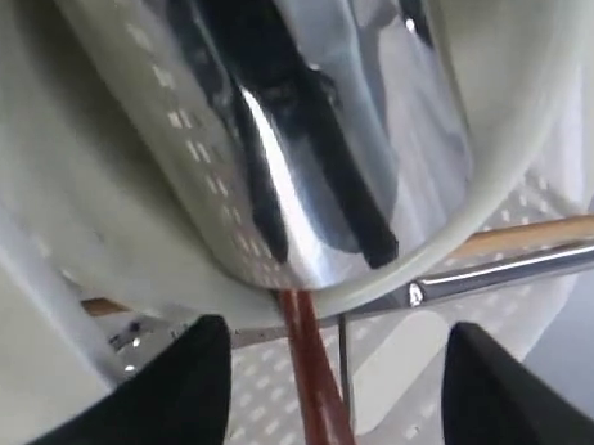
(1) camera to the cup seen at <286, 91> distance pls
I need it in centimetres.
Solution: 11.2
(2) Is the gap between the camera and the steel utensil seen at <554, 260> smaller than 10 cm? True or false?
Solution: false
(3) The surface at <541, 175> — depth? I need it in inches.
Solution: 8.1
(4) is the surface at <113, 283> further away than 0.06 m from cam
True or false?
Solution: true
